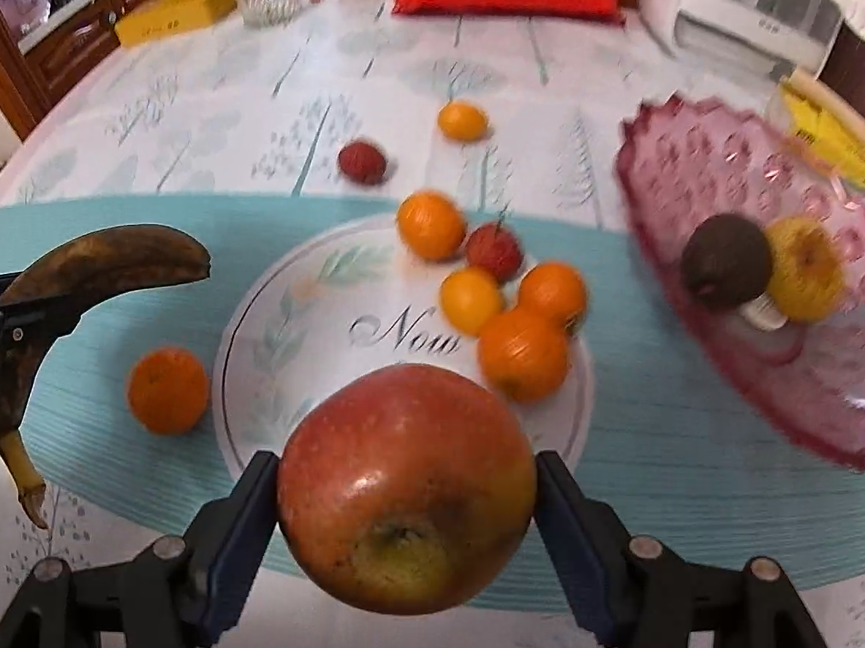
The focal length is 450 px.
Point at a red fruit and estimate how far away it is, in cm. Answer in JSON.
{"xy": [363, 161], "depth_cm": 27.1}
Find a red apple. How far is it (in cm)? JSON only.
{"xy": [409, 488], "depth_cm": 8.6}
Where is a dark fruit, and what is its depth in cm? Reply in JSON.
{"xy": [727, 261], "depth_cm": 18.9}
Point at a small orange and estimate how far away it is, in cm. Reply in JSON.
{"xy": [463, 120], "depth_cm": 29.0}
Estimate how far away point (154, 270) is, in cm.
17.1
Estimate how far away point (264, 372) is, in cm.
23.1
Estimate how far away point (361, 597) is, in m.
0.09
